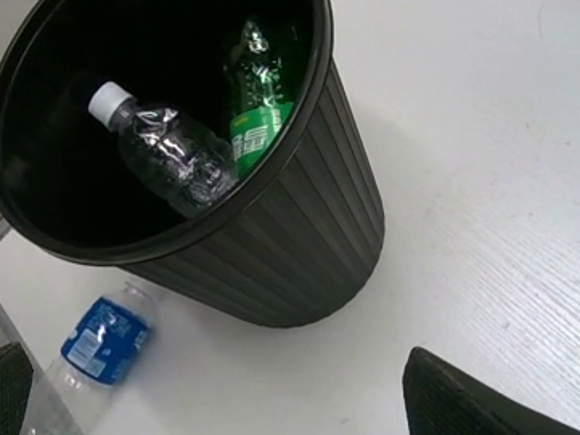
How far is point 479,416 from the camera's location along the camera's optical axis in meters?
0.102

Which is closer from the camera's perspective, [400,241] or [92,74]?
[92,74]

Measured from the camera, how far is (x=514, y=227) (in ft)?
1.776

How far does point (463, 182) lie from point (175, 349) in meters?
0.309

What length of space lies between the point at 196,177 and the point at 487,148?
0.270 m

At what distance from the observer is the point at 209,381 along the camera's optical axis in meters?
0.577

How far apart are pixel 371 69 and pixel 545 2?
0.540ft

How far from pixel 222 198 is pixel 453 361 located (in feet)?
0.931

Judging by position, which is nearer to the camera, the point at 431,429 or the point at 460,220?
the point at 431,429

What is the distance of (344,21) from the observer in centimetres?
69.1

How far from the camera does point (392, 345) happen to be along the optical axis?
1.750 ft

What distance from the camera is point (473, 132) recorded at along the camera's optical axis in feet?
1.932

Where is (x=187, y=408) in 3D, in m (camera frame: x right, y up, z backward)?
(-0.097, -0.180, -0.573)

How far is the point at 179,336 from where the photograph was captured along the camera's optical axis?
23.88 inches

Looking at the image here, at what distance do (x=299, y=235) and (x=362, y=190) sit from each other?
0.085m

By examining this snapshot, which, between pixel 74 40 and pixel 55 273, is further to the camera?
pixel 55 273

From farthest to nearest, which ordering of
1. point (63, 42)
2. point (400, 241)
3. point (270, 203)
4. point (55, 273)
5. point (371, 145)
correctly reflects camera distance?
point (55, 273), point (371, 145), point (400, 241), point (63, 42), point (270, 203)

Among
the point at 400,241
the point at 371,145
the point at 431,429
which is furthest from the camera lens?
the point at 371,145

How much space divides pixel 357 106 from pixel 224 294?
28.7 cm

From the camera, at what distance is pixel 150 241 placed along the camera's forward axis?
1.072ft

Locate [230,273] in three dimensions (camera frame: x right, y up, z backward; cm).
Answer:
(-3.8, -3.6, -39.6)

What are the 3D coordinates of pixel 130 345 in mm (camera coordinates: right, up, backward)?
(-151, -122, -579)

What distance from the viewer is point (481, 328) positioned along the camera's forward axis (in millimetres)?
516
